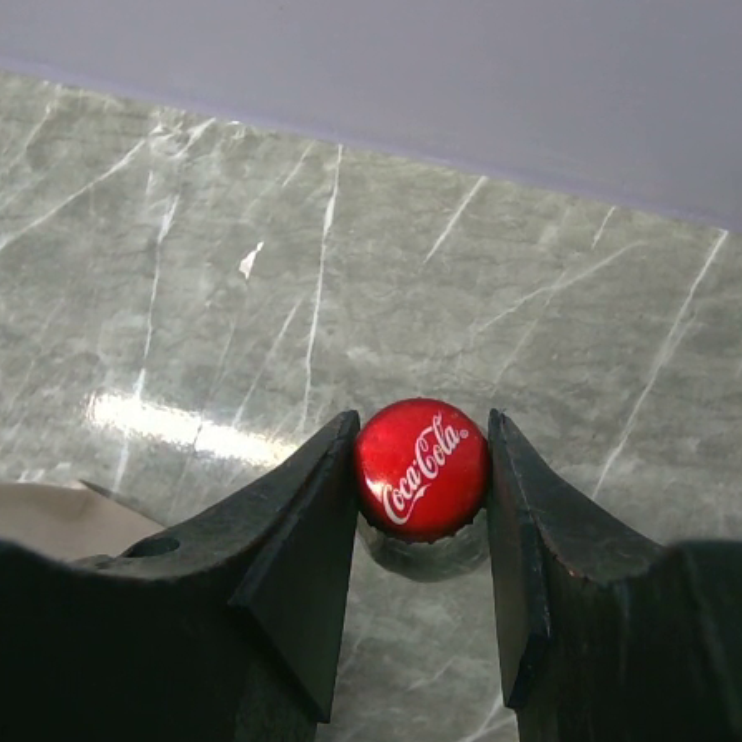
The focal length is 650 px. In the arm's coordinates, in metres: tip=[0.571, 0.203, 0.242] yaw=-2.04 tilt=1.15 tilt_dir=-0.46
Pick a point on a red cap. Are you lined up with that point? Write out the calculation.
Red cap: at (420, 450)
Where the gripper would land if lowered straight down: (422, 429)
Gap right in the image ≈ 0.001 m
Gap up in the image ≈ -0.008 m
Image right, in the arm's axes = (cos(yaw), sin(yaw)) = (cos(-2.04), sin(-2.04)) = (-0.452, -0.892)
Image up, in the arm's axes = (-sin(yaw), cos(yaw)) = (0.892, -0.452)
Move = gap right × image right + gap up × image up = 0.001 × (-0.452, -0.892) + (-0.008) × (0.892, -0.452) = (-0.008, 0.003) m
Goal = tip + move = (0.571, 0.203) + (-0.008, 0.003) = (0.563, 0.206) m
Distance to move = √((-0.008)² + 0.003²) = 0.009 m
Lined up (within 0.02 m)? 0.009 < 0.02, so yes
